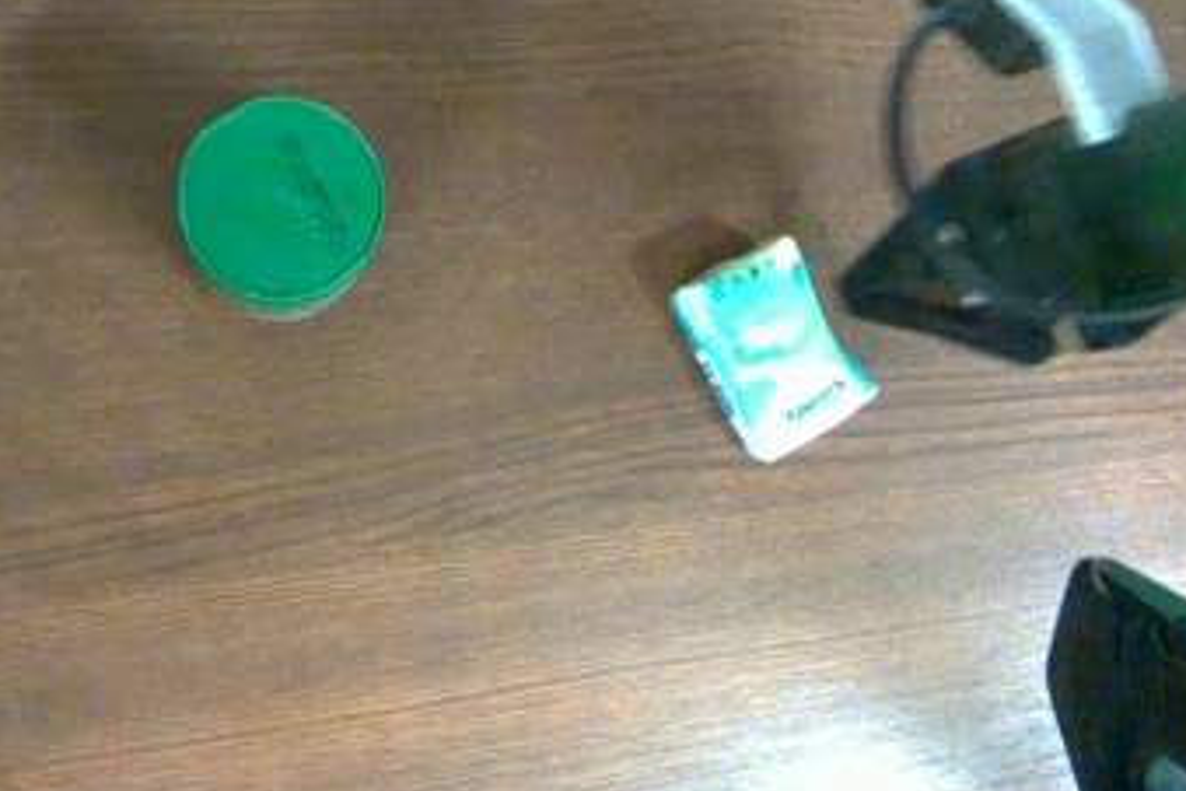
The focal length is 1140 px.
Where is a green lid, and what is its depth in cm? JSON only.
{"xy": [281, 187], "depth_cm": 36.3}
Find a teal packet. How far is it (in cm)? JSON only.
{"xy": [788, 379], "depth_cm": 45.4}
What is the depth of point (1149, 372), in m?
0.512
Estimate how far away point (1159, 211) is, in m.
0.317
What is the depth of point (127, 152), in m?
0.436
